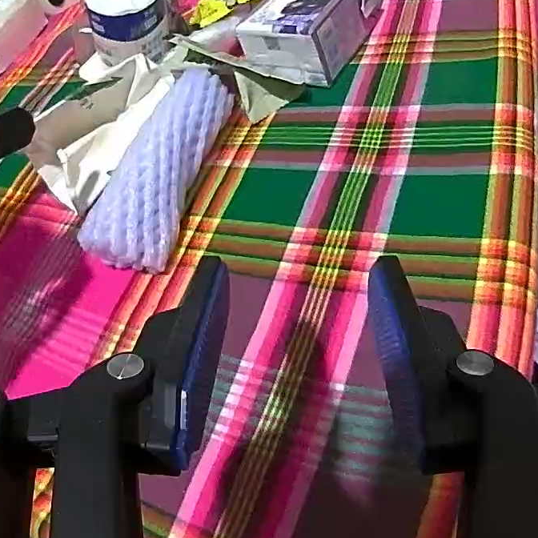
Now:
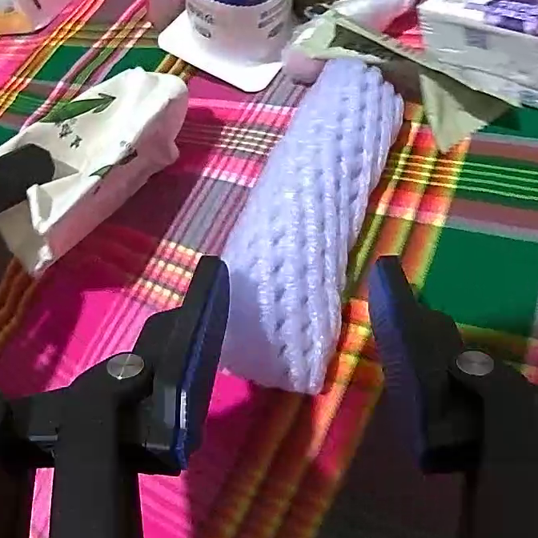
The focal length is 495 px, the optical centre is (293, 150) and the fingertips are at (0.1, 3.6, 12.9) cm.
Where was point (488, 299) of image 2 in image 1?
[270, 207]
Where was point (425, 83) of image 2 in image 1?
[238, 78]
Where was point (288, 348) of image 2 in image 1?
[144, 240]
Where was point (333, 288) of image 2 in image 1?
[175, 209]
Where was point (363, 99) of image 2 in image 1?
[204, 95]
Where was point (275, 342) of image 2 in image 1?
[129, 232]
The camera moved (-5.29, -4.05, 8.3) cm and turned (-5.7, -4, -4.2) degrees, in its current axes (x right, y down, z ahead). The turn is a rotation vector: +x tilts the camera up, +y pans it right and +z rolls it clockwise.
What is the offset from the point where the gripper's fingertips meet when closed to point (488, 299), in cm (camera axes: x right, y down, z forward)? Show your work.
Same point in image 1: (270, 207)
Lens distortion: too large to triangulate
Depth ≈ 13.1 cm
Right of the camera ≈ 5.7 cm
Down from the camera ≈ 4.3 cm
From the fingertips = (right, down, depth) − fingertips = (5.7, 4.3, 13.1) − (0.1, 3.6, 12.9) = (5.6, 0.7, 0.2) cm
Would the fingertips close on that exact spot? no
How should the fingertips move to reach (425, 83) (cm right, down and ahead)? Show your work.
Same point in image 1: (238, 78)
Lens distortion: small
With the camera's turn undone = (238, 78) rotated by (5.7, 4, 4.2) degrees = (279, 25)
Parallax in x = 279 − 425 = -146 px
Pixels from centre = 279 − 293 = -14 px
Depth = (focal length × move right − pixels from centre × move ahead) / parallax = (495 × (-5.29) − (-14) × 8.3) / (-146) = (-2618.55 − (-116.2)) / (-146) = -2502.35 / (-146) = 17.1 cm
Right of the camera ≈ 4.7 cm
Down from the camera ≈ -2.4 cm
From the fingertips = (right, down, depth) − fingertips = (4.7, -2.4, 17.1) − (0.1, 3.6, 12.9) = (4.6, -6.0, 4.2) cm
Would the fingertips close on that exact spot? no
